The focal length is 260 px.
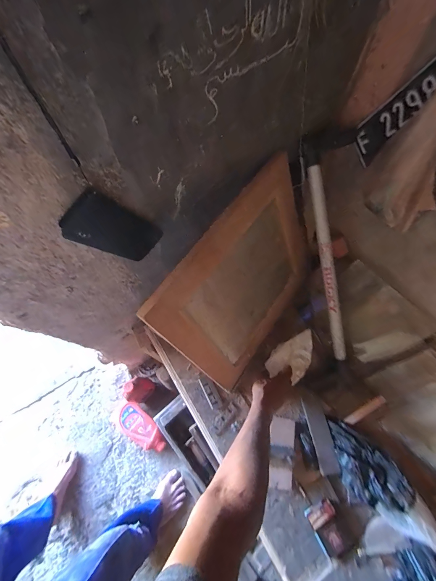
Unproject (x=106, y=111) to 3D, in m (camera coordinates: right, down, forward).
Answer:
(-0.133, -0.214, 0.317)

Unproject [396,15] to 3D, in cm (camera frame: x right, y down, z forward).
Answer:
(26.0, -40.2, 38.6)

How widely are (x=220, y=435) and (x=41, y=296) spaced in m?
0.513

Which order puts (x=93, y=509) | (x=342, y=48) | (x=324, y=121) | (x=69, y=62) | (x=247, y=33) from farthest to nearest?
1. (x=93, y=509)
2. (x=324, y=121)
3. (x=342, y=48)
4. (x=247, y=33)
5. (x=69, y=62)

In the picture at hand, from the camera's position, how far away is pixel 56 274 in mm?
482

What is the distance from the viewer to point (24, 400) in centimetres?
115.7

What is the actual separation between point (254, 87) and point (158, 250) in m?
0.359

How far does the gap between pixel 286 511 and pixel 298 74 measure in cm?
86.6

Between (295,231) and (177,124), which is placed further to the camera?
(295,231)

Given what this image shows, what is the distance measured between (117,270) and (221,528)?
1.531 ft

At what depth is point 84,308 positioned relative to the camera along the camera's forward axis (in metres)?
0.614

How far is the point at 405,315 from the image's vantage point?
0.617 m

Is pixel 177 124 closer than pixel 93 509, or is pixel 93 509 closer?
pixel 177 124

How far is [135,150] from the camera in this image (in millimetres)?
376

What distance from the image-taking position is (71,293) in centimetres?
54.9

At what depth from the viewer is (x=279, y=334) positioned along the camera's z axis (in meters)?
0.755

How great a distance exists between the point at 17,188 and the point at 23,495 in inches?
49.47

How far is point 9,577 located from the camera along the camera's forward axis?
0.676 meters

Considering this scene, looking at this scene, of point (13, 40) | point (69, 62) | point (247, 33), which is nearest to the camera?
point (13, 40)

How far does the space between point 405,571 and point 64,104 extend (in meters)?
1.015

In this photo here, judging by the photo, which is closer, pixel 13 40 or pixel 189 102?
pixel 13 40

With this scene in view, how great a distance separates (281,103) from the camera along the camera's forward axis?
442mm

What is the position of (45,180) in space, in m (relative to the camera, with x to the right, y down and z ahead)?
(-0.221, -0.141, 0.340)
